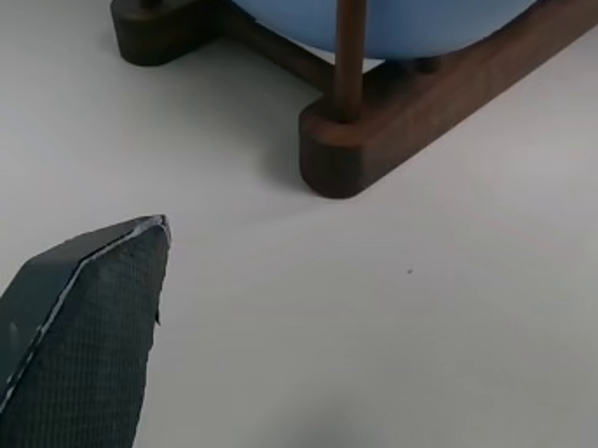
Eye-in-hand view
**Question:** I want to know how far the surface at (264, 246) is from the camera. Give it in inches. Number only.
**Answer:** 7.4

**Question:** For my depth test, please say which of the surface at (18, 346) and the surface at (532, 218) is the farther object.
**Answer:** surface at (532, 218)

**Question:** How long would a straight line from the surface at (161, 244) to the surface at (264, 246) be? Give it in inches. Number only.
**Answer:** 3.3

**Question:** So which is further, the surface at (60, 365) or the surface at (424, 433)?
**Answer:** surface at (424, 433)

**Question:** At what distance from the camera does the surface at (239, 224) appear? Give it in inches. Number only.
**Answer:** 7.6

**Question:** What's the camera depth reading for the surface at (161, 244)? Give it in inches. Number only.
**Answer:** 4.1

